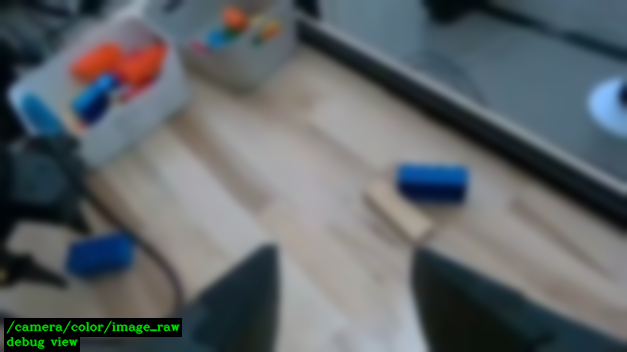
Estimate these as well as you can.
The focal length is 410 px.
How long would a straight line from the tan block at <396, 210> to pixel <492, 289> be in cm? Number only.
31.6
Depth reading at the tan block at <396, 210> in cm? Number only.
39.0
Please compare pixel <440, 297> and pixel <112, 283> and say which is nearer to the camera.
pixel <440, 297>
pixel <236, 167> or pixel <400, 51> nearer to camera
pixel <236, 167>
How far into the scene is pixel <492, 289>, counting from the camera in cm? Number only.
7.7
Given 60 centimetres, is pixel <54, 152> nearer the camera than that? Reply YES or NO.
YES
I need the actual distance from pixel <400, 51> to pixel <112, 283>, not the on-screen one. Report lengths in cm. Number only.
170.2
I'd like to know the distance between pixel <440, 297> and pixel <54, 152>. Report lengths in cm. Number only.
35.3
